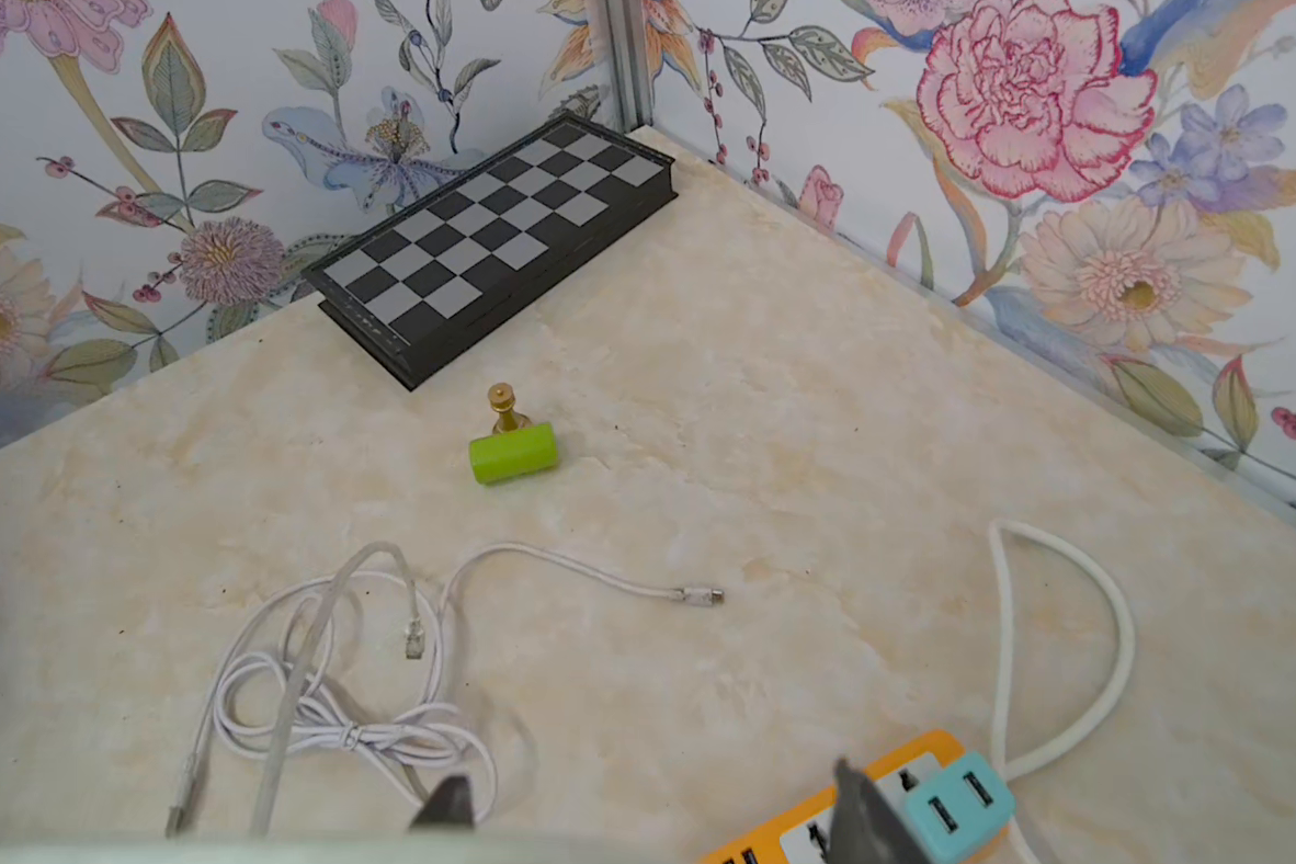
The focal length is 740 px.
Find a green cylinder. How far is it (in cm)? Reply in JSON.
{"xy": [516, 453], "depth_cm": 50.4}
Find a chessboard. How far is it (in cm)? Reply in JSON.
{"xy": [451, 265], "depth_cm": 62.9}
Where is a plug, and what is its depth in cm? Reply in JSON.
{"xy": [963, 805], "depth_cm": 29.3}
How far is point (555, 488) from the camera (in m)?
0.511
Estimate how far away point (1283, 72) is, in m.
0.369
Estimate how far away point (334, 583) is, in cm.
47.4
